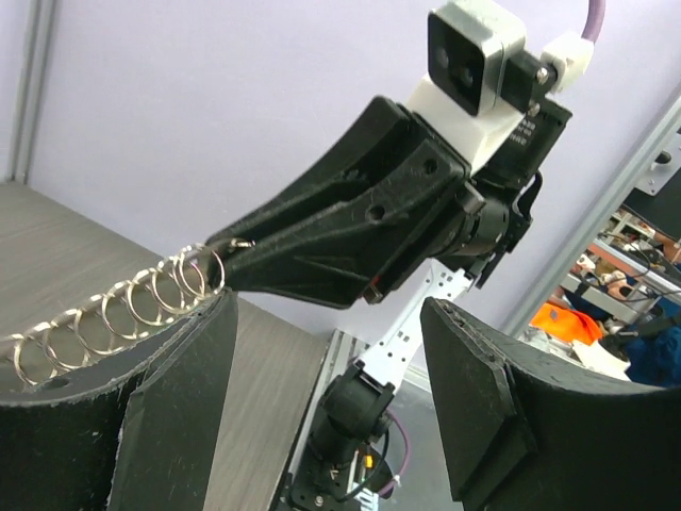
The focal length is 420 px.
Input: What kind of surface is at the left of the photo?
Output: A grey, wood-grain tabletop
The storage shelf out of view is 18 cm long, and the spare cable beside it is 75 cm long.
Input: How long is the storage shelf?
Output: The storage shelf is 18 cm long.
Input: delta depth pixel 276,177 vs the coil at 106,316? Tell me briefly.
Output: 61.7 cm more distance.
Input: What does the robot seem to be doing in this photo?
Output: A robot arm seems to be holding or pulling one end of a metal coil with its black gripper.
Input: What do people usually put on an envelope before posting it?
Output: A stamp and an address
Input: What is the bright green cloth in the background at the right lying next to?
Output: The bright cloth in the background at the right is orange, not green.
